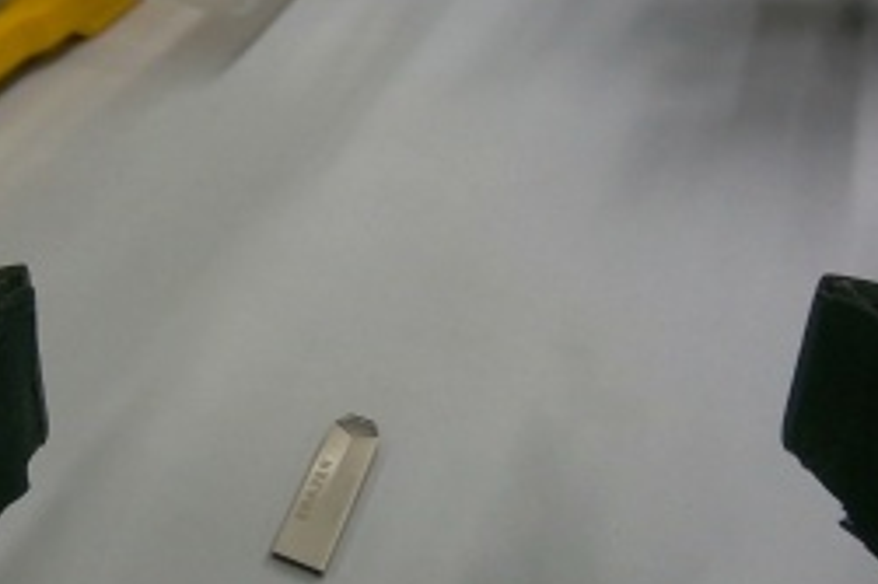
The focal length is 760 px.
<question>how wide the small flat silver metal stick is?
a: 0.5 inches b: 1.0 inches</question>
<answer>a</answer>
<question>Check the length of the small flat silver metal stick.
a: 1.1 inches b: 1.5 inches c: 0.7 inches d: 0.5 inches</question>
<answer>b</answer>
